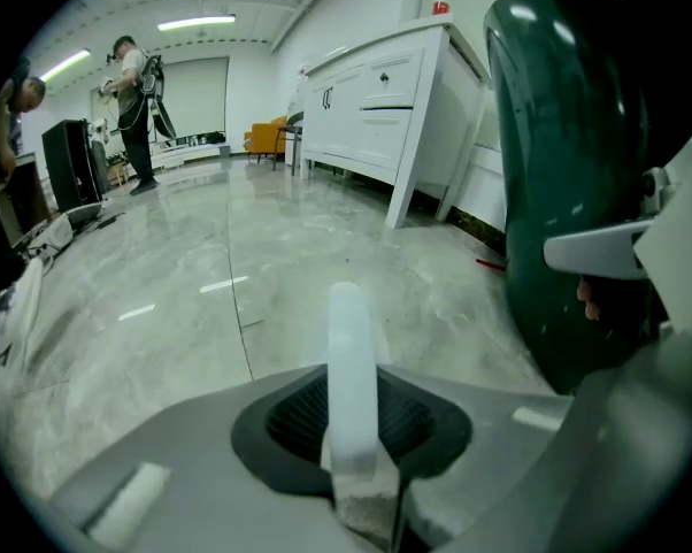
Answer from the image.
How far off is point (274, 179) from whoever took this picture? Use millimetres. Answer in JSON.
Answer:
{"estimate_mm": 1087}
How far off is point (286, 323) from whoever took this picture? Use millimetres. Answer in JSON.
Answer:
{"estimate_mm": 265}
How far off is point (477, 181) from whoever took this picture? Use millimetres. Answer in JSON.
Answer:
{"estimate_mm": 653}
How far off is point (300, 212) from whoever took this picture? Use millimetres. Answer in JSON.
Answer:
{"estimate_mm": 637}
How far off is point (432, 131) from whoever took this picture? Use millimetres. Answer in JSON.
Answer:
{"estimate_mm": 462}
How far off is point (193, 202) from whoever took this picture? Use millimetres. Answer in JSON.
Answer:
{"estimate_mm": 650}
